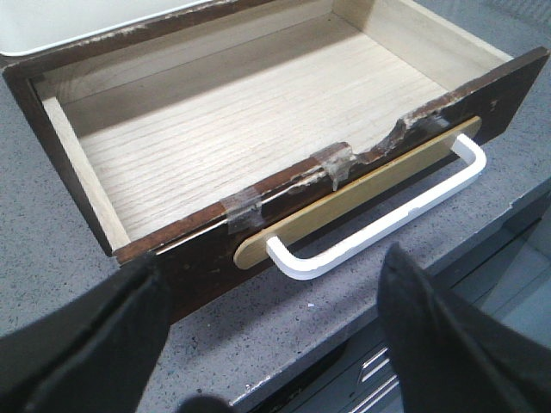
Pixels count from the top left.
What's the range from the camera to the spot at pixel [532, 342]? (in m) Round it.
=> approx. 0.07 metres
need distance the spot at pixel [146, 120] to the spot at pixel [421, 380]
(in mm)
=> approx. 329 millimetres
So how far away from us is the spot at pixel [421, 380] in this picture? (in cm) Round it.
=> approx. 9 centimetres
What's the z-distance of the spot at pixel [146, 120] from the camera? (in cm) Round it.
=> approx. 37 centimetres
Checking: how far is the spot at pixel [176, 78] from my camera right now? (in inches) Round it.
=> approx. 16 inches
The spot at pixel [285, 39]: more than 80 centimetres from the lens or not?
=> no
